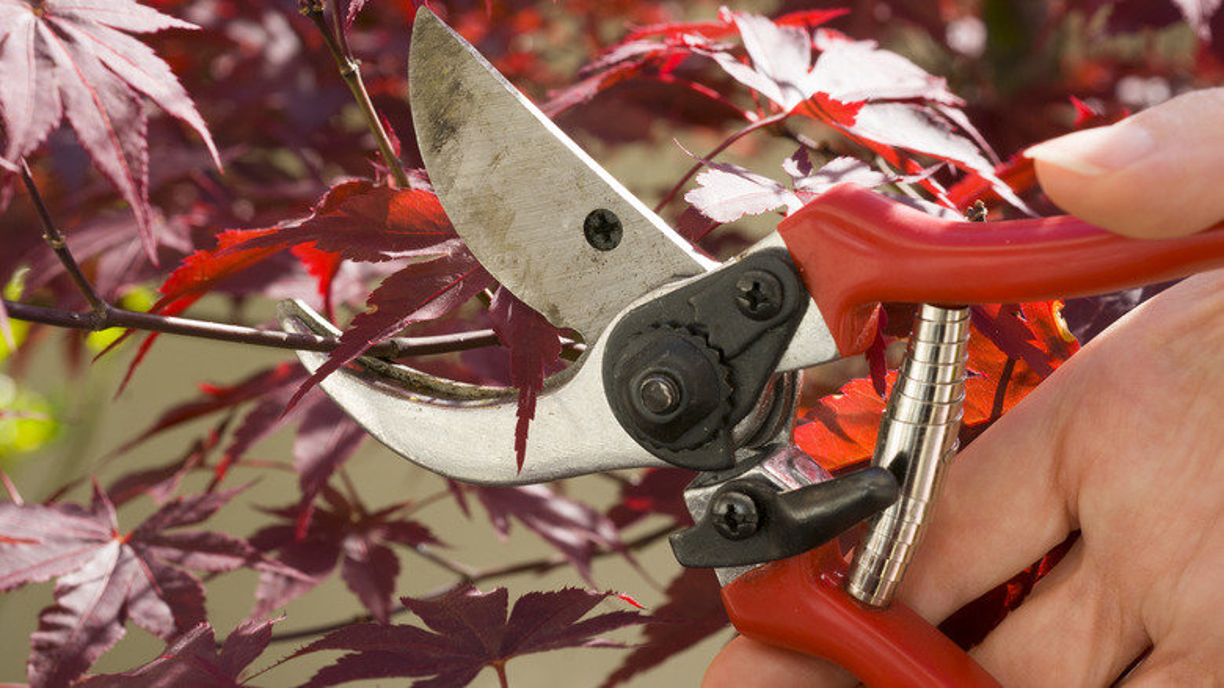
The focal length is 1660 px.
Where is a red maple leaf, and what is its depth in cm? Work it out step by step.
Position in the image: (983, 390)
Endpoints: (801, 446), (1074, 340)
Span in pixels = sqrt((1074 - 801)**2 + (446 - 340)**2) = 293 px
Real span ~ 4.7 cm
Depth = focal length * real span / span in pixels = 1660 * 4.7 / 293 = 26.6 cm
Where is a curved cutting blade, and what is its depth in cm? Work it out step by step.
Position in the image: (477, 418)
Endpoints: (302, 362), (663, 465)
Span in pixels = sqrt((663 - 302)**2 + (465 - 362)**2) = 375 px
Real span ~ 5.7 cm
Depth = focal length * real span / span in pixels = 1660 * 5.7 / 375 = 25.2 cm
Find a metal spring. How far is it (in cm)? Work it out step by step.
Position in the image: (915, 450)
Endpoints: (874, 603), (950, 308)
Span in pixels = sqrt((950 - 874)**2 + (603 - 308)**2) = 305 px
Real span ~ 4.3 cm
Depth = focal length * real span / span in pixels = 1660 * 4.3 / 305 = 23.4 cm
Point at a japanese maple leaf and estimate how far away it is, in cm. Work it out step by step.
Position in the image: (860, 95)
Endpoints: (732, 16), (1023, 204)
Span in pixels = sqrt((1023 - 732)**2 + (204 - 16)**2) = 346 px
Real span ~ 5.8 cm
Depth = focal length * real span / span in pixels = 1660 * 5.8 / 346 = 27.8 cm
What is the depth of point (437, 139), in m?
0.243
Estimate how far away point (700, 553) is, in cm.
24.6
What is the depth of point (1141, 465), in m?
0.268
